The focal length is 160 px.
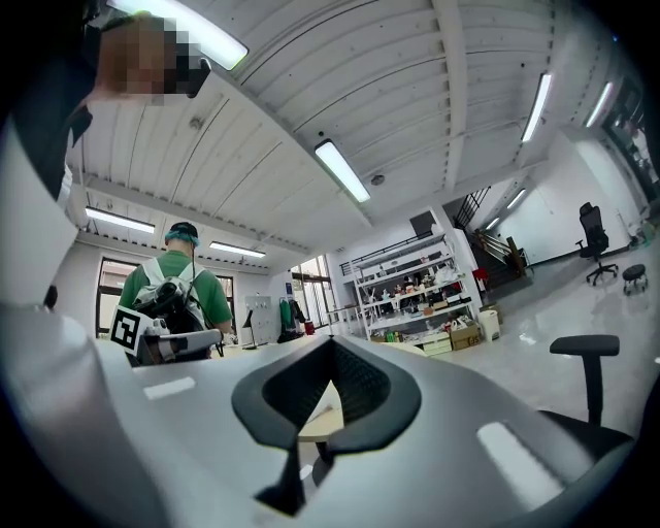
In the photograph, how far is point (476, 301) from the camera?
2044mm

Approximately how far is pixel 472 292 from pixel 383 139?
277.1 centimetres

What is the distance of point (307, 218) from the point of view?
2.899 metres

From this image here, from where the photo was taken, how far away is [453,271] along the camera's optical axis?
7.116 ft

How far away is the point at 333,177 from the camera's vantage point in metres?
1.915

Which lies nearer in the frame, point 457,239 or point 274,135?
point 274,135

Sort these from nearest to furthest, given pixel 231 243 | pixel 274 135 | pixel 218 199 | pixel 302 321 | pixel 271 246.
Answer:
pixel 274 135, pixel 218 199, pixel 231 243, pixel 271 246, pixel 302 321

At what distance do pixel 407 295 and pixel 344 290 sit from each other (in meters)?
4.012

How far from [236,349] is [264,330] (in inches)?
94.13

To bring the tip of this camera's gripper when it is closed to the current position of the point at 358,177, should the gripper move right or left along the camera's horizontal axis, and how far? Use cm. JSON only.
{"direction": "right", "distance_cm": 27.4}

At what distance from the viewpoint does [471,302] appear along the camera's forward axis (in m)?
1.929

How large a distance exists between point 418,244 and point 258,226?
2.988 m

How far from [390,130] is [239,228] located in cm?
284.4

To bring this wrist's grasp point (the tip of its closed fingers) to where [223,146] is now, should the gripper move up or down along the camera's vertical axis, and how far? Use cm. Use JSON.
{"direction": "up", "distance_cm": 124.3}

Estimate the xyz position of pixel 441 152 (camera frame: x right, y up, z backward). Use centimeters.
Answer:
(163.5, 164.7, -185.0)

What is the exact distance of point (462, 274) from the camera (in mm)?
2049

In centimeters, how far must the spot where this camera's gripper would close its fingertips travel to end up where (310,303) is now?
566.9

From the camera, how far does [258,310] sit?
3.858 meters

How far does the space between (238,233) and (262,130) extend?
6.187ft

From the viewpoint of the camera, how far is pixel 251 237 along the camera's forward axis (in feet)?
9.061

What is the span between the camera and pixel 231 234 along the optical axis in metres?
2.507

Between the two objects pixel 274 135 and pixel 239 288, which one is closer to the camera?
pixel 274 135

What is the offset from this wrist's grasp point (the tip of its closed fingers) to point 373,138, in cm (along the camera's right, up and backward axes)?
(46.5, 151.7, -149.2)

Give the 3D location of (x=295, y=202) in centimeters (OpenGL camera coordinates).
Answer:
(-67.0, 91.1, -241.5)

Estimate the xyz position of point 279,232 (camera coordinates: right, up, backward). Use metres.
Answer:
(-1.190, 0.542, -3.142)

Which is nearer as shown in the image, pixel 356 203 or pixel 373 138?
pixel 373 138

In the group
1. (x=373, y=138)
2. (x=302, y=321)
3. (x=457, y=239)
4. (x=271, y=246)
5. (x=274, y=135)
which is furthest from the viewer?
(x=302, y=321)
